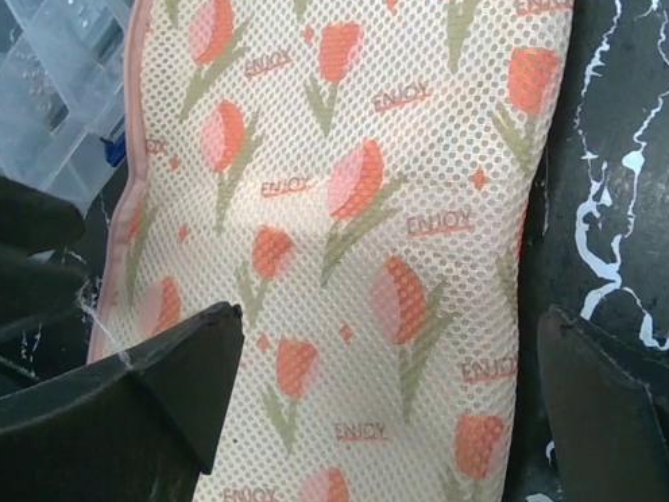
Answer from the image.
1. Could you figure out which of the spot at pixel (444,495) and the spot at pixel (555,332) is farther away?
The spot at pixel (444,495), it's more distant.
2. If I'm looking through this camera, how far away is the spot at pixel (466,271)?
That's 18.3cm.
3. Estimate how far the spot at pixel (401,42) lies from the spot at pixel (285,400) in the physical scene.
It comes to 13.8cm.
